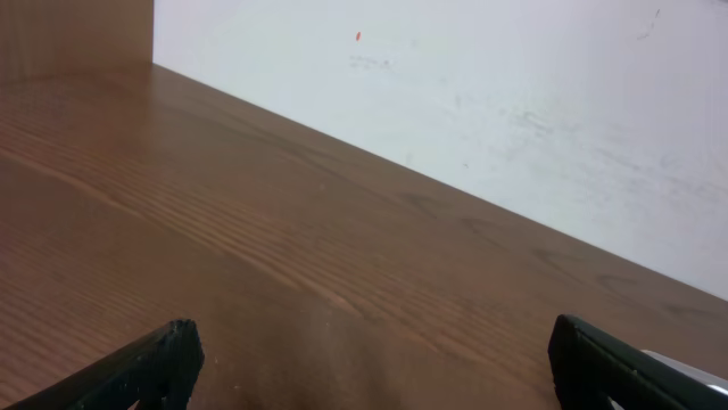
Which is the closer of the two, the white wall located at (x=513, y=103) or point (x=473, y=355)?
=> Point (x=473, y=355) is in front.
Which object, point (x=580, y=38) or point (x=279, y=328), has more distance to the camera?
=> Point (x=580, y=38), it's more distant.
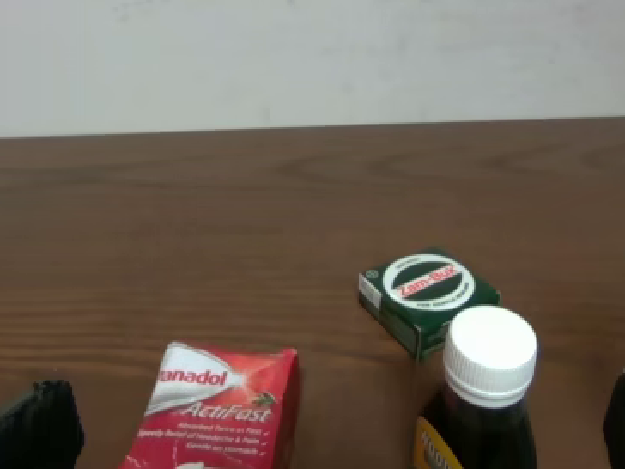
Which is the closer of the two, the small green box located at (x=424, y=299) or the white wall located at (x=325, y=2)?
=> The small green box is in front.
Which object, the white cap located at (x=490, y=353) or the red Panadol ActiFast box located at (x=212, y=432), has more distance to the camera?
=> The red Panadol ActiFast box, it's more distant.
